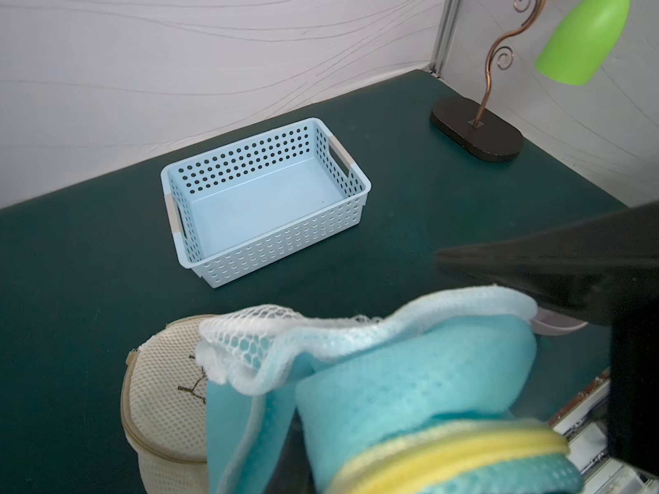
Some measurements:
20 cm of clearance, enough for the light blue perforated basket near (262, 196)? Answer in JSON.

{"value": false}

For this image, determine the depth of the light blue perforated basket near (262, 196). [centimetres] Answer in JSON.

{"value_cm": 53.5}

